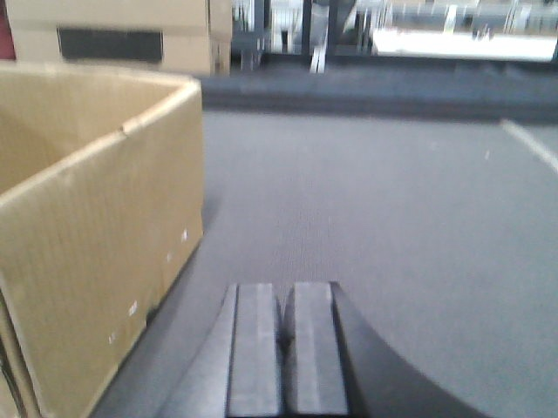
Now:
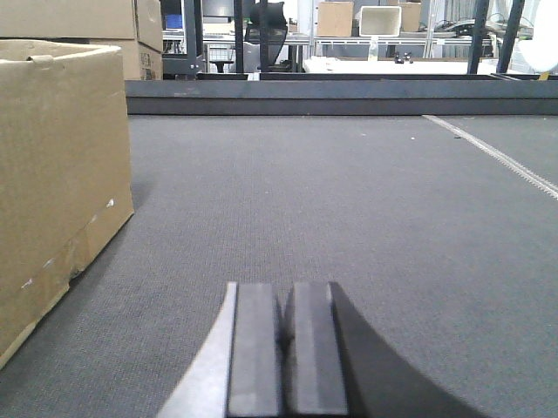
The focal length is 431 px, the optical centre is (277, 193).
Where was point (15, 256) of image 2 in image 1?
[104, 315]
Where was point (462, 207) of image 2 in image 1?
[536, 256]
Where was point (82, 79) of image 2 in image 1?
[166, 133]
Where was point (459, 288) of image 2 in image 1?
[525, 366]
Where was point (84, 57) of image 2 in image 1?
[168, 111]
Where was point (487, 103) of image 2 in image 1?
out of view
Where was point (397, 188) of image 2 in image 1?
[466, 224]
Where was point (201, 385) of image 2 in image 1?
on the gripper
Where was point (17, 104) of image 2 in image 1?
[111, 181]
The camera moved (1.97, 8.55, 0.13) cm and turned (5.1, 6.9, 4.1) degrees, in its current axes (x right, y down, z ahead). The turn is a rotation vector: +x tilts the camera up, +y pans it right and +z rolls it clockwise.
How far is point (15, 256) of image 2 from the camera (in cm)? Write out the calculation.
Same point in image 1: (104, 315)
Lens distortion: small
Without the rotation = (104, 315) rotated by (-5.1, -6.9, -4.1) degrees = (45, 382)
Shift in y = 382 - 256 = 126 px
Pixels from centre = 382 - 193 = 189 px
Depth = (focal length × move down - pixels from centre × move ahead) / shift = (431 × 8.55 - 189 × 0.13) / 126 = (3685.05 - 24.57) / 126 = 3660.48 / 126 = 29.1 cm
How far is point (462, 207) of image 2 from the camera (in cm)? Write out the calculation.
Same point in image 1: (536, 256)
Lens distortion: small
Without the rotation = (536, 256) rotated by (-5.1, -6.9, -4.1) degrees = (478, 274)
Shift in y = 274 - 207 = 67 px
Pixels from centre = 274 - 193 = 81 px
Depth = (focal length × move down - pixels from centre × move ahead) / shift = (431 × 8.55 - 81 × 0.13) / 67 = (3685.05 - 10.53) / 67 = 3674.52 / 67 = 54.8 cm
